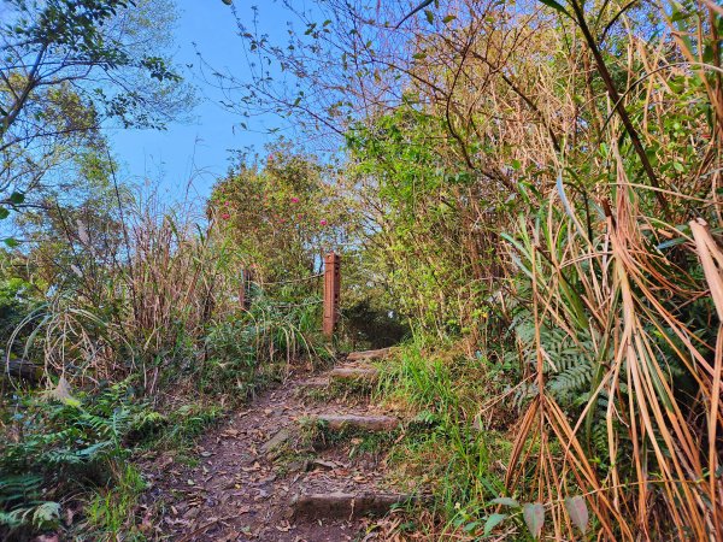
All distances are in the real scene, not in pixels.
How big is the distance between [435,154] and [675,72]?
136 centimetres

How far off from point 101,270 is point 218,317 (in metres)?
0.99

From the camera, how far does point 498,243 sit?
2553 millimetres

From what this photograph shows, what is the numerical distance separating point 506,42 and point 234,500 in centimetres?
311

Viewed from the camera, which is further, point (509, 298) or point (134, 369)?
point (134, 369)

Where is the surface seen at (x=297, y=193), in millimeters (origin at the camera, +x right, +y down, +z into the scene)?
(-858, -1034, 5840)

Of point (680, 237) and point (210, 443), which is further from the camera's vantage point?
point (210, 443)

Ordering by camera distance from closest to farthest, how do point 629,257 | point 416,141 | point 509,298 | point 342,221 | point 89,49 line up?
1. point 629,257
2. point 509,298
3. point 416,141
4. point 89,49
5. point 342,221

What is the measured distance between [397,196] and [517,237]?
1096 mm

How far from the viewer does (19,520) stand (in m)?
1.72

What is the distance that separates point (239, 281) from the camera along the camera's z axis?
14.2 feet

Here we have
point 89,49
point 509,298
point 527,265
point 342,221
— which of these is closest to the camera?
point 527,265

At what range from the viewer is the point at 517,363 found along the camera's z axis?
90.2 inches

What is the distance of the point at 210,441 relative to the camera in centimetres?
288

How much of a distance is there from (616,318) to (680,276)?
42cm

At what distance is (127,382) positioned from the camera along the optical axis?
9.36 feet

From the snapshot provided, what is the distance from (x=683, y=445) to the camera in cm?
104

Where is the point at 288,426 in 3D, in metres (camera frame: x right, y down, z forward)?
(-0.49, 1.05, 2.96)

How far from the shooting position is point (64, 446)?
7.09ft

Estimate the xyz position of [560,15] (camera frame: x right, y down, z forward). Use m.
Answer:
(1.09, -1.40, 2.39)

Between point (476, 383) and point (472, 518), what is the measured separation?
88 centimetres

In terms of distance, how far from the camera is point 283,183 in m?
5.84

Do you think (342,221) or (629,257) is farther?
(342,221)
